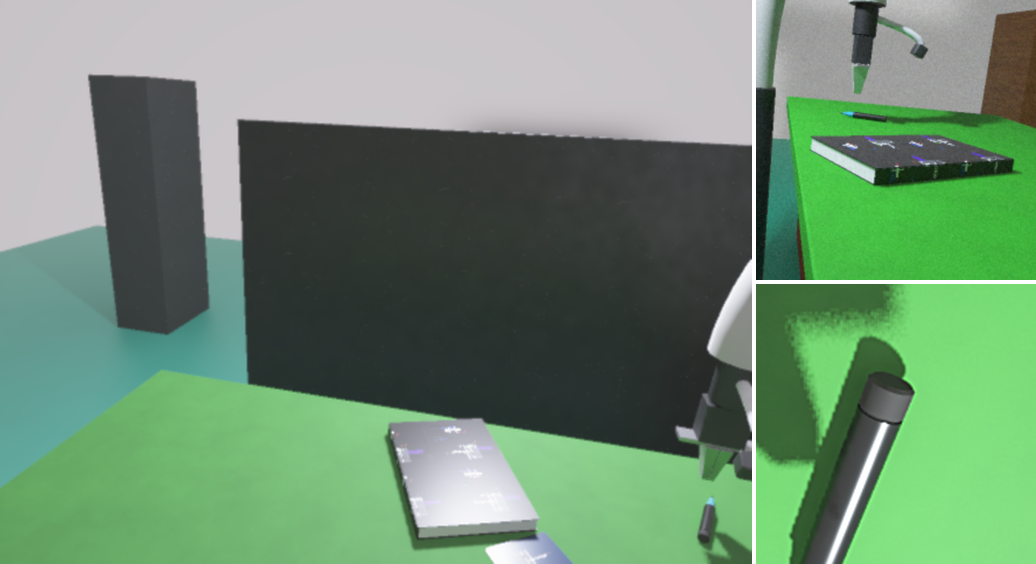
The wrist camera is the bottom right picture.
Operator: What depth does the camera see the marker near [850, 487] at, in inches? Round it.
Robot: 6 inches
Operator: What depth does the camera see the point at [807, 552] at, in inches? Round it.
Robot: 6 inches
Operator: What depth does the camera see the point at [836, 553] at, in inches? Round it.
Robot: 6 inches
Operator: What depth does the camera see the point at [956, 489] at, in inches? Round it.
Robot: 6 inches
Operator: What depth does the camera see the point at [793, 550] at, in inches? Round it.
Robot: 7 inches
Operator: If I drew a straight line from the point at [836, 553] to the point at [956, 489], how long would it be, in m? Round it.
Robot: 0.04 meters
